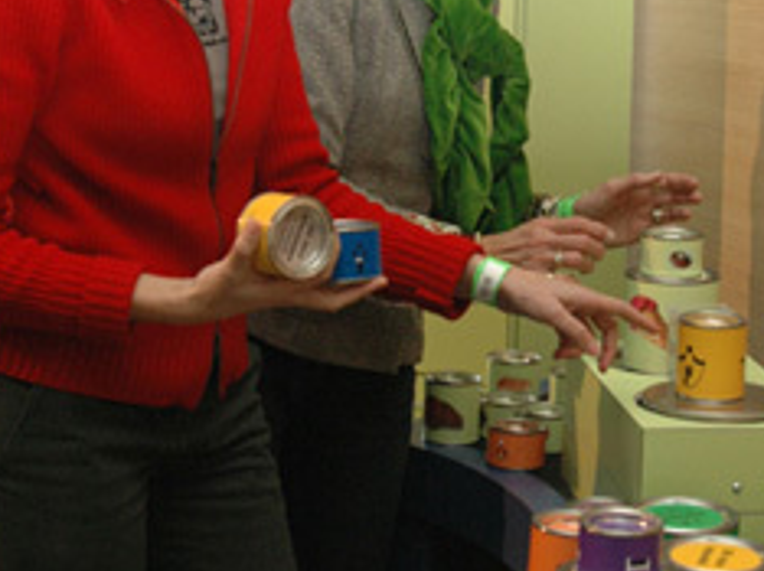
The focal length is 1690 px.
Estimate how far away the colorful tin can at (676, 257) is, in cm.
208.4
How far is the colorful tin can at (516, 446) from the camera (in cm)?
217.2
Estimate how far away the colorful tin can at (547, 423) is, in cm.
223.8
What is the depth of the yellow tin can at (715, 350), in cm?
182.8
